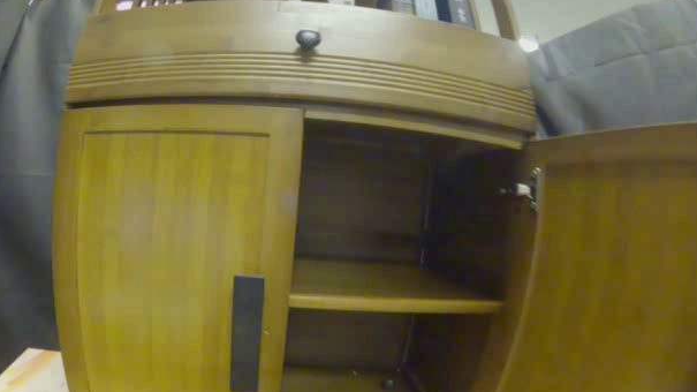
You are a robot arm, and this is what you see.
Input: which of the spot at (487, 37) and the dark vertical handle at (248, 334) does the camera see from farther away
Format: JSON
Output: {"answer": "spot at (487, 37)"}
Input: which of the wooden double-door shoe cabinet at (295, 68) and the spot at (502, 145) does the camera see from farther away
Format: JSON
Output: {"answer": "spot at (502, 145)"}
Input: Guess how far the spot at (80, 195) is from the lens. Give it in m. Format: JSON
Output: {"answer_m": 0.33}
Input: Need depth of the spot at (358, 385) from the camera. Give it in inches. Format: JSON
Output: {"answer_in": 27}
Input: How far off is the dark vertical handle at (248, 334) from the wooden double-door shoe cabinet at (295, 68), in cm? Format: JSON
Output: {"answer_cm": 33}
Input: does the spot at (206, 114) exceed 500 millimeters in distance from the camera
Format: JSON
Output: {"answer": false}
